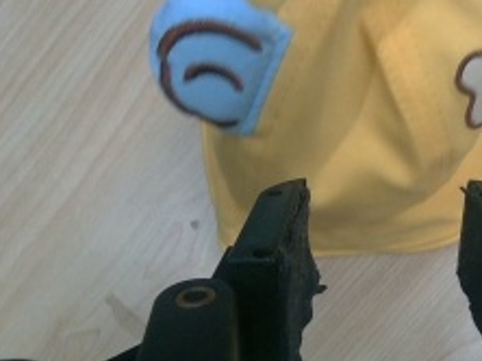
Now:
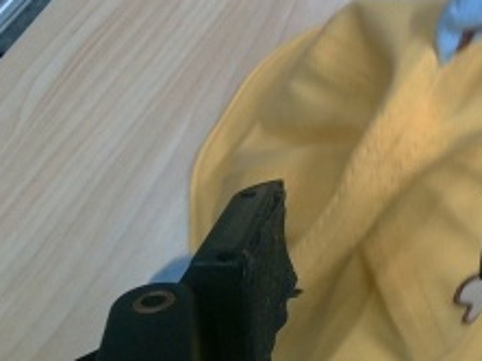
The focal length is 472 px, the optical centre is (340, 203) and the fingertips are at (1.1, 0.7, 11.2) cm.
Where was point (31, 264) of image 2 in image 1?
[50, 128]
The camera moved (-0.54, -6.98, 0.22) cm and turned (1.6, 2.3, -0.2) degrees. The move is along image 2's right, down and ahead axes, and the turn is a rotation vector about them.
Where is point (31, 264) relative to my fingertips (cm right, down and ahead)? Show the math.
Match in image 1: (50, 128)
Lens distortion: small
Without the rotation = (50, 128) rotated by (-1.6, -2.3, 0.2) degrees = (25, 139)
Disparity in y = 139 − 264 = -125 px
Pixels from centre = 139 − 203 = -64 px
Depth = (focal length × move down − pixels from centre × move ahead) ÷ disparity = (472 × (-6.98) − (-64) × 0.22) ÷ (-125) = (-3294.56 − (-14.08)) ÷ (-125) = -3280.48 ÷ (-125) = 26.2 cm
Right of the camera ≈ -17.4 cm
Down from the camera ≈ 3.4 cm
Offset = (right, down, depth) − fingertips = (-17.4, 3.4, 26.2) − (1.1, 0.7, 11.2) = (-18.5, 2.7, 15.0) cm
Would the fingertips close on that exact spot? no
